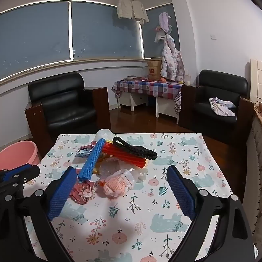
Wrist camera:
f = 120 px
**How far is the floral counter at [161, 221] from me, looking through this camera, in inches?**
6.4 inches

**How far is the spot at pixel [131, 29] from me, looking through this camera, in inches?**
77.5 inches

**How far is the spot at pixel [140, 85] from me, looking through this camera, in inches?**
71.8 inches

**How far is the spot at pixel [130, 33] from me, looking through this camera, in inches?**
79.1 inches

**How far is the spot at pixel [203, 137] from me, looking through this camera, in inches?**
49.8 inches

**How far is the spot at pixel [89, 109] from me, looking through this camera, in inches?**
50.5 inches

